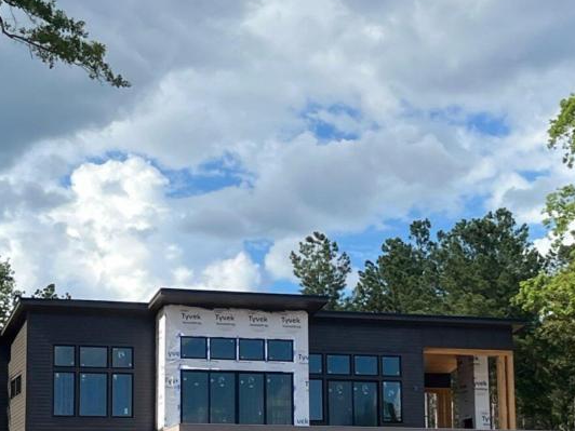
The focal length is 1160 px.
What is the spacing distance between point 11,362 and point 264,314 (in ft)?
30.1

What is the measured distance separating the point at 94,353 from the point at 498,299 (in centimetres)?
3077

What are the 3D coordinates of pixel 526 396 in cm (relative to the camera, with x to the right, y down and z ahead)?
(1201, 910, 5752)

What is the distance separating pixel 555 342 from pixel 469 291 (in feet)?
25.9

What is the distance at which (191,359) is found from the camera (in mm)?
37703

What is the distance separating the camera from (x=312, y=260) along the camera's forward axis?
79706 mm

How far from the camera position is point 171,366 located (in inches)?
1471

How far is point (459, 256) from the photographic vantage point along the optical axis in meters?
67.1

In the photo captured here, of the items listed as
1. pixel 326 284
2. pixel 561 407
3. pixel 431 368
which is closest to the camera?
pixel 431 368

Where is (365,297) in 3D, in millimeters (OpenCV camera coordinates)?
(5089, 5341, 75078)

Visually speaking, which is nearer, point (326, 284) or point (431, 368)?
point (431, 368)

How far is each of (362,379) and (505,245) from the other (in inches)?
1146

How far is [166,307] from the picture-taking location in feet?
124

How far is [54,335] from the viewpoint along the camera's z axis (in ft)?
122

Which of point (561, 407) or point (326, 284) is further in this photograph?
point (326, 284)

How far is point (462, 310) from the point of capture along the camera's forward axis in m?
62.0

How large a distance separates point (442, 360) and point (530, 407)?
16.7 m

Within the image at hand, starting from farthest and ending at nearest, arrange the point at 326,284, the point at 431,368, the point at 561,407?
the point at 326,284, the point at 561,407, the point at 431,368

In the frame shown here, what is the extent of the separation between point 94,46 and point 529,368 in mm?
40035

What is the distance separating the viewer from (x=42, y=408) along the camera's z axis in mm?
36596

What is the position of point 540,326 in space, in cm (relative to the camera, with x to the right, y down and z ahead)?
(1255, 551, 5698)

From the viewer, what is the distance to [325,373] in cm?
3964
